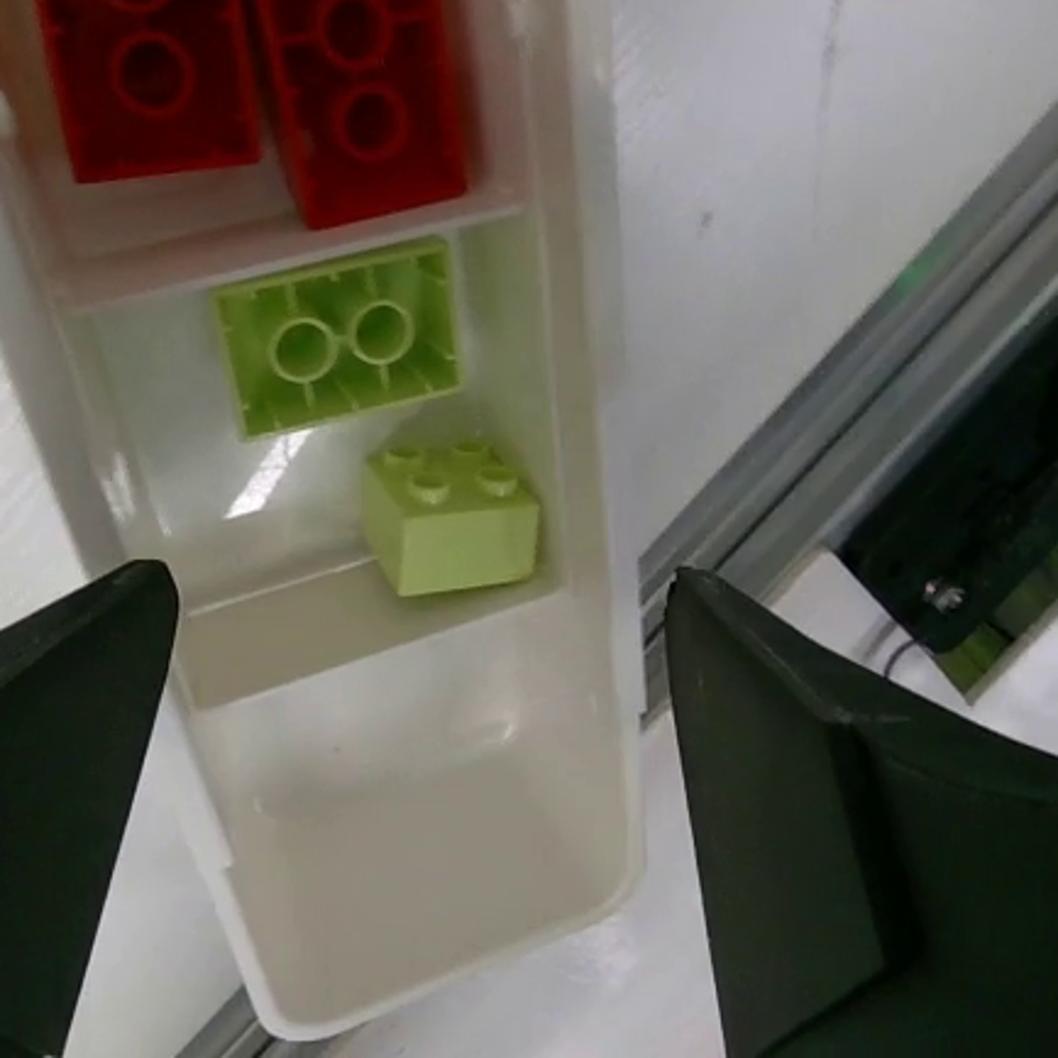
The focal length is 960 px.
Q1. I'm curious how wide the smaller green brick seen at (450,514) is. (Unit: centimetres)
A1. 4.1

